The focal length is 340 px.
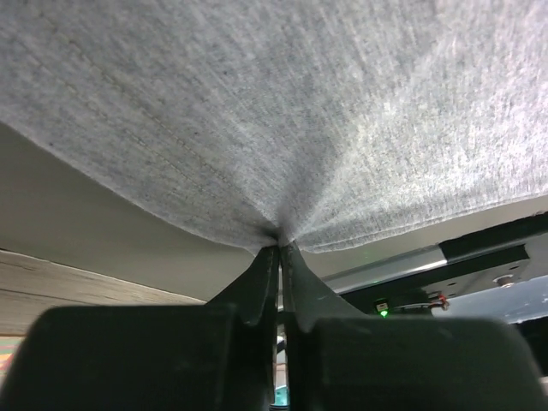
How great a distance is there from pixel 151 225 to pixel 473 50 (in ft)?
0.348

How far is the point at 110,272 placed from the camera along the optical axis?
0.146 meters

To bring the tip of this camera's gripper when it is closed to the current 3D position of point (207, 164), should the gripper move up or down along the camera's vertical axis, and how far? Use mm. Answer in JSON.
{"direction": "up", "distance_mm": 31}

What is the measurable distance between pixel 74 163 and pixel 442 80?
9.4 centimetres

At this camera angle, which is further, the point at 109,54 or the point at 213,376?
the point at 109,54

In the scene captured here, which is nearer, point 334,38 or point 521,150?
point 334,38

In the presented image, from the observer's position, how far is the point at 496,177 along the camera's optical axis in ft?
0.400

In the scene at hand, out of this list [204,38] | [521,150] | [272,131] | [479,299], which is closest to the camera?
[204,38]

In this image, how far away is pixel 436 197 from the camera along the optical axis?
128 mm

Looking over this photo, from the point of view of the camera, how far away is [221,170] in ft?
0.318

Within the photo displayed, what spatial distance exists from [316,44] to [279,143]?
0.029 meters

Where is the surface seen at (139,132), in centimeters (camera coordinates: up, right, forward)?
(1.8, -3.4, 8.2)

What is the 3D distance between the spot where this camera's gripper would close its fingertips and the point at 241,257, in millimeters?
20

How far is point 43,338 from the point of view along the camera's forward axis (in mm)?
33

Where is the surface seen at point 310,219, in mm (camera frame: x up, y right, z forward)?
(-5, 12, 126)

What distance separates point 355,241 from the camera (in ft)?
0.478

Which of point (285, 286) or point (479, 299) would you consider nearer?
point (285, 286)

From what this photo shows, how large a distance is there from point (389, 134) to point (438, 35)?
0.029 metres

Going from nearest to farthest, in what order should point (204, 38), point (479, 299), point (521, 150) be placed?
1. point (204, 38)
2. point (521, 150)
3. point (479, 299)

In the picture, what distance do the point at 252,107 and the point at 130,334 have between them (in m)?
0.060

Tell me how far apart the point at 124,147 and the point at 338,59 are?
56 millimetres

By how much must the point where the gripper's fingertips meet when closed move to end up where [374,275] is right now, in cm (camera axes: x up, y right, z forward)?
(-2.9, 6.6, 8.3)

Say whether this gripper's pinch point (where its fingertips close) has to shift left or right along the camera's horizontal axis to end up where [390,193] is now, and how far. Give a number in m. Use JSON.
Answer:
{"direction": "right", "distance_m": 0.040}

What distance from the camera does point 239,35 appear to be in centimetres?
6.5

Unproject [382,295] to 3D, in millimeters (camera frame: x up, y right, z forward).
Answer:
(-65, 75, 242)

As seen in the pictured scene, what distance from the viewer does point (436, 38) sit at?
0.071 metres

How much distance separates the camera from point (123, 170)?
9.0 centimetres
